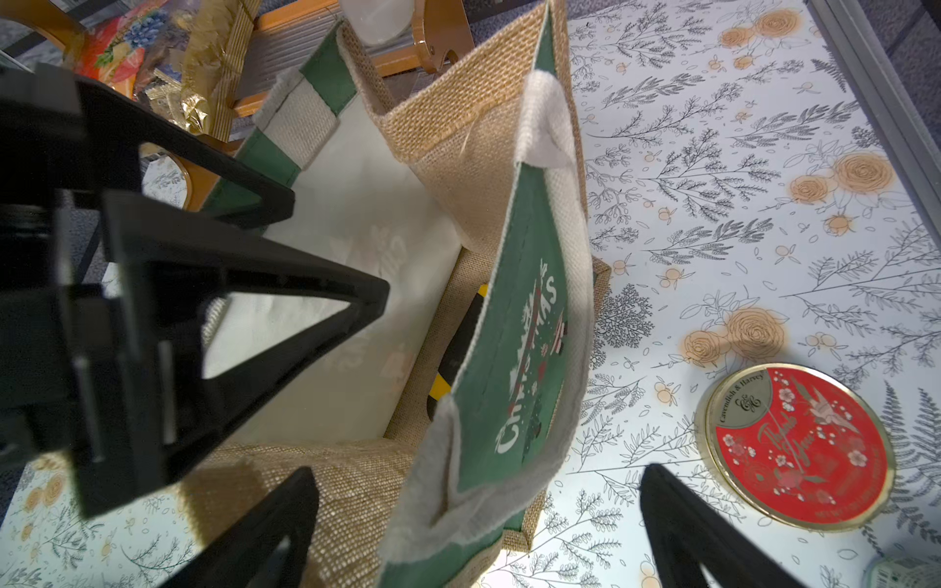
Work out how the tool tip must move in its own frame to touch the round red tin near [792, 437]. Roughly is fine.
Move the gripper 9 in to the right, 4 in down and 4 in forward.
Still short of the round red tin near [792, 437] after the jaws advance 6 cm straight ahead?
yes
